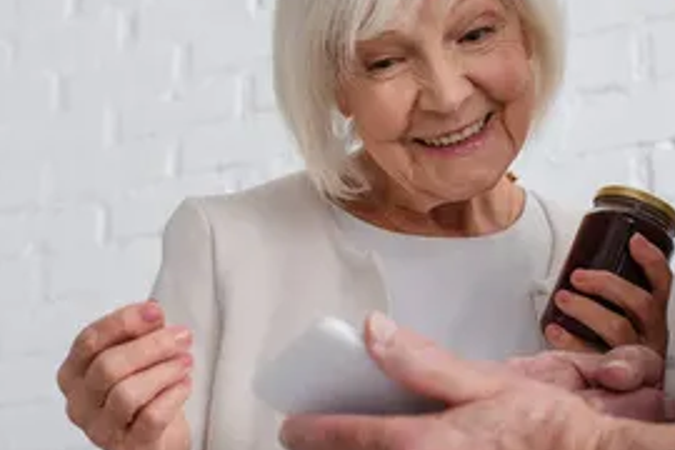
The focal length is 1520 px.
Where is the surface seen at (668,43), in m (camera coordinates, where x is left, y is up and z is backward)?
(-0.39, 0.21, -1.80)

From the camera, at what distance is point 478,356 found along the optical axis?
123cm

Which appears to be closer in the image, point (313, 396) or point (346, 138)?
point (313, 396)

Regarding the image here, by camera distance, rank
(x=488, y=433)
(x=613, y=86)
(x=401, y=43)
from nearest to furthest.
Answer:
1. (x=488, y=433)
2. (x=401, y=43)
3. (x=613, y=86)

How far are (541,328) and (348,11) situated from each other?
0.98ft

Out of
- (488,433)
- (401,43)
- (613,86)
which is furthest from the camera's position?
(613,86)

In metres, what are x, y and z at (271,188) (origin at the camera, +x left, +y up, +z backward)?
(0.06, 0.03, -1.35)

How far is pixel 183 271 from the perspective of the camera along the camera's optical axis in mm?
1258

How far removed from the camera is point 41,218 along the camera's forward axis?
225 centimetres

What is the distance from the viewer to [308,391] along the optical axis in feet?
2.79

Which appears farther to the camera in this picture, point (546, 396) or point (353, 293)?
point (353, 293)

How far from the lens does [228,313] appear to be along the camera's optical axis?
124 cm

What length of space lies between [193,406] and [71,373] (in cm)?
16

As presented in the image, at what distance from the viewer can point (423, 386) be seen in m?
0.81

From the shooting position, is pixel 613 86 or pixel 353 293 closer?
pixel 353 293

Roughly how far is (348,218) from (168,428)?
31cm

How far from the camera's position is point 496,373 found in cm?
83

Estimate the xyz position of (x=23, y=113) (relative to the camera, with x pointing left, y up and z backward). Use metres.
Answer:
(0.49, 0.17, -2.33)

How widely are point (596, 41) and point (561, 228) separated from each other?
0.57 metres

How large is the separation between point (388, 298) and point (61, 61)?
1.20 m

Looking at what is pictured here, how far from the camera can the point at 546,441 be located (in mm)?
784

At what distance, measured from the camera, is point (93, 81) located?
2.27 metres

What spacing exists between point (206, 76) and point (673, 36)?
685mm
